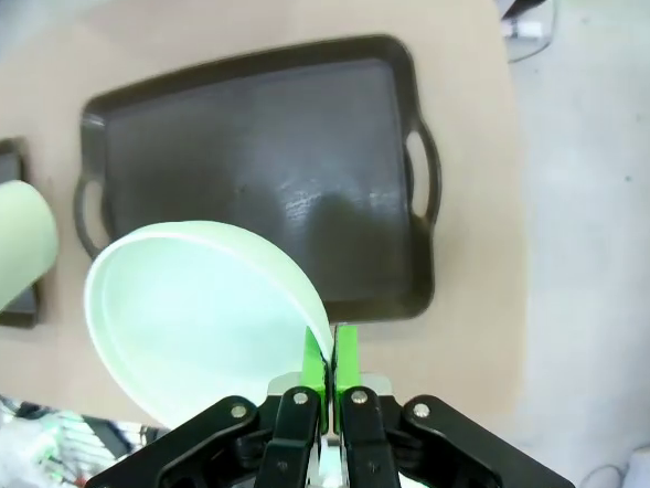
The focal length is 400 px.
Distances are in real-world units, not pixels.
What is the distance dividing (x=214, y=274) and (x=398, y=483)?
115 mm

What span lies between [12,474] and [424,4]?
3.690ft

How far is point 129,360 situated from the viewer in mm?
175

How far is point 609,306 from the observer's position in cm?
125.5

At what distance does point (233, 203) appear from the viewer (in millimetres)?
427

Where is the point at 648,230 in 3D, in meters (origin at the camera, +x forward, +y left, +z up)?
(1.189, -1.244, 0.054)

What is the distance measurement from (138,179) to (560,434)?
5.725ft

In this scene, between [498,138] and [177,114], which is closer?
[498,138]

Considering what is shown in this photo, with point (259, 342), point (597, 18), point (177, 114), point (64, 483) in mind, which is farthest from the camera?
point (597, 18)

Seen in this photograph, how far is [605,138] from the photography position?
117.4 cm

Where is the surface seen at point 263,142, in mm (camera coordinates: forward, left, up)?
(414, 65, 107)

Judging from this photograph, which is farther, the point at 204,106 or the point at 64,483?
the point at 64,483

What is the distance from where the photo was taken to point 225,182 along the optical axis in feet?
1.395

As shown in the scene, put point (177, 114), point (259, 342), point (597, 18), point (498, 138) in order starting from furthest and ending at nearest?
point (597, 18), point (177, 114), point (498, 138), point (259, 342)

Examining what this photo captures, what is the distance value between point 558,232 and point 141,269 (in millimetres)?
1417

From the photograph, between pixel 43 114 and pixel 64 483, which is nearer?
pixel 43 114

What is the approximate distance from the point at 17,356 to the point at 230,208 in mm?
490

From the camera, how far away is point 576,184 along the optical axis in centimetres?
121.9

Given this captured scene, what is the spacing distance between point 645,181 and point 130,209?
1629 mm

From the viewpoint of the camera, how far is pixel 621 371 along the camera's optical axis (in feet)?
4.187

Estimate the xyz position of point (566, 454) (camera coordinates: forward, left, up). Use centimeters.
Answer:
(135.5, -105.4, -91.3)

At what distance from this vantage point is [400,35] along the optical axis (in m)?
0.383

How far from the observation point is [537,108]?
1.202 m
